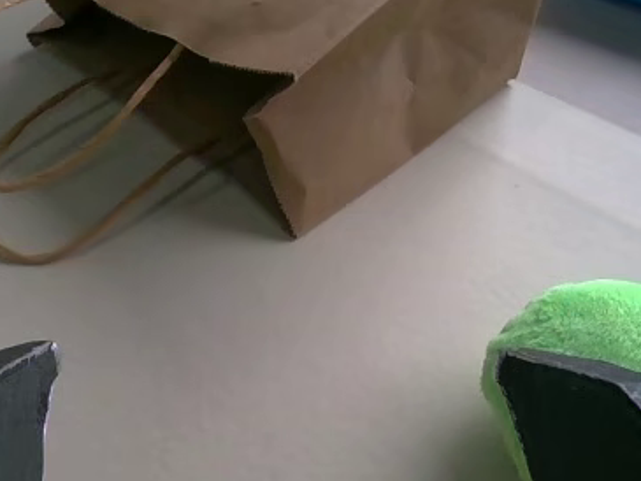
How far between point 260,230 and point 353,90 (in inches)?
2.55

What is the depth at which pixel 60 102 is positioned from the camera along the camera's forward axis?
0.32 metres

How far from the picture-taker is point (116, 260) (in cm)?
25.8

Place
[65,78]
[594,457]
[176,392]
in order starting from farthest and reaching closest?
[65,78], [176,392], [594,457]

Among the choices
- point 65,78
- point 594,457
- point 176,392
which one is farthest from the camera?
point 65,78

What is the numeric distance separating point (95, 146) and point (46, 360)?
8.94 inches

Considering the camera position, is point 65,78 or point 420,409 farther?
point 65,78

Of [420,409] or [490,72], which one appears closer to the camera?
[420,409]

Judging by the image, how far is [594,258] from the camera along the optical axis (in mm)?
282

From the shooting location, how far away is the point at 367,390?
23.0 centimetres

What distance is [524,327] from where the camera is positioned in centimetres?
20.4

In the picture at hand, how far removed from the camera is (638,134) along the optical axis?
0.34 m

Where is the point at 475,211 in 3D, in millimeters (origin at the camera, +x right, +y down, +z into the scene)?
(62, -11, 296)

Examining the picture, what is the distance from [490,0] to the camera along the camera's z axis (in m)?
0.31

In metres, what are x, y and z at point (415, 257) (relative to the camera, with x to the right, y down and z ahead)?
(0.036, 0.007, 0.274)

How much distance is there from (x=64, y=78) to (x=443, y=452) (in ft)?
0.81

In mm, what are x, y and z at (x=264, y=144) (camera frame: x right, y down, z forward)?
(-21, -34, 255)

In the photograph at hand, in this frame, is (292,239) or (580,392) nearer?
(580,392)

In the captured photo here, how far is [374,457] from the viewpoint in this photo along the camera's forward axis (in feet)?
0.70

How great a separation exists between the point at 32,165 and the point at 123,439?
0.14m

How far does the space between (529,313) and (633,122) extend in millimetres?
179

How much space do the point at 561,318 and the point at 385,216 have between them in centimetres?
10.5

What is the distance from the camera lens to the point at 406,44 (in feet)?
0.94
